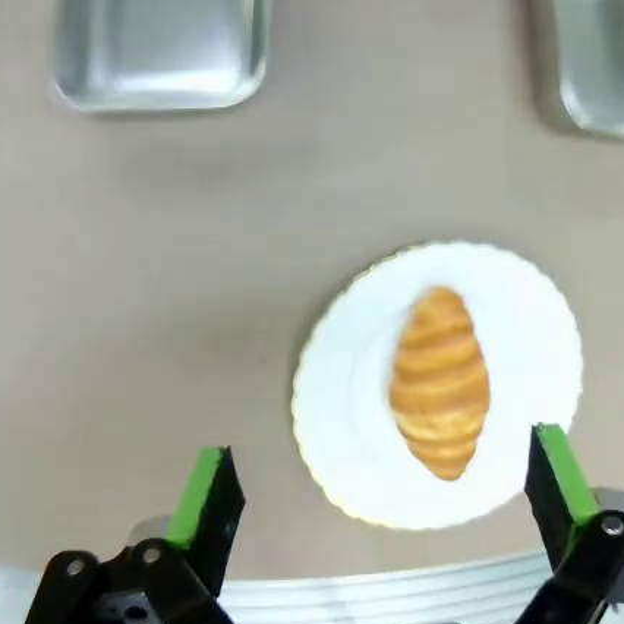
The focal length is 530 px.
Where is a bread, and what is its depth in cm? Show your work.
Location: (440, 391)
Opposite edges: (393, 375), (489, 390)
Size in the image = sqrt((489 - 393)**2 + (390 - 375)**2) = 97 px
Real size ~ 6.6 cm
Depth = focal length * real size / size in the image = 530 * 6.6 / 97 = 36.1 cm
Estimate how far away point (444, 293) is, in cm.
34.8
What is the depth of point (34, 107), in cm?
30.1
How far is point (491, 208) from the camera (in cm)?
36.6
